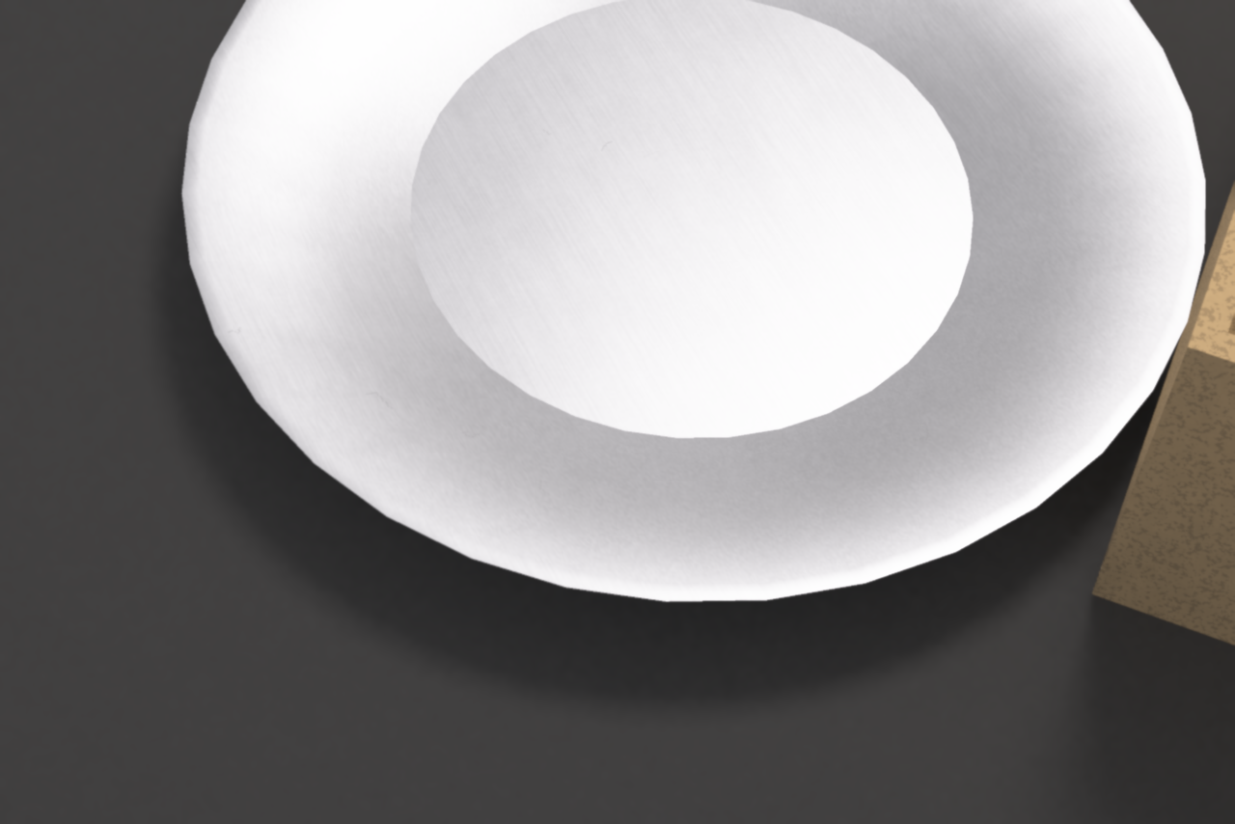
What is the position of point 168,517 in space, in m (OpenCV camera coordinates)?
(-0.079, 0.019, 0.393)

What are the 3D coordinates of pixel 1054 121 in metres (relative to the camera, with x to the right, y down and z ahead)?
(0.084, -0.056, 0.430)

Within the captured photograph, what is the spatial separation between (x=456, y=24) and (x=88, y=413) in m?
0.109

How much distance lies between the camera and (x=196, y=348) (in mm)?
413

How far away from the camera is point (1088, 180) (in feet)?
1.378

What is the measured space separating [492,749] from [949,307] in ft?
0.395

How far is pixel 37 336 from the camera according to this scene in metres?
0.414

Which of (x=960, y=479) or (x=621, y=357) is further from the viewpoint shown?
(x=621, y=357)

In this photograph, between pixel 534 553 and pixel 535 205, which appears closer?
pixel 534 553

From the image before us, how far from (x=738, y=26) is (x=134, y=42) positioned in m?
0.123

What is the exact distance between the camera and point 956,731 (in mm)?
372

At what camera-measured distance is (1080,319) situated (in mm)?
401

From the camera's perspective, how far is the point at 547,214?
0.425 meters

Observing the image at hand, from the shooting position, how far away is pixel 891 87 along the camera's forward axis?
1.456 feet

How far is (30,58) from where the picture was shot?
452mm

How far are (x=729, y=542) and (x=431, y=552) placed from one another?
0.054m

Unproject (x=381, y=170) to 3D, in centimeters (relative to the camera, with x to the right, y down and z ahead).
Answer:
(-4.5, -4.6, 42.8)

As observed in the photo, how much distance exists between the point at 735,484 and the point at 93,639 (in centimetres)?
11.3

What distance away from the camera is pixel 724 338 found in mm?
410

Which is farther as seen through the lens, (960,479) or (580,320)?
(580,320)

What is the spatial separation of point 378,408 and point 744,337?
0.228 ft
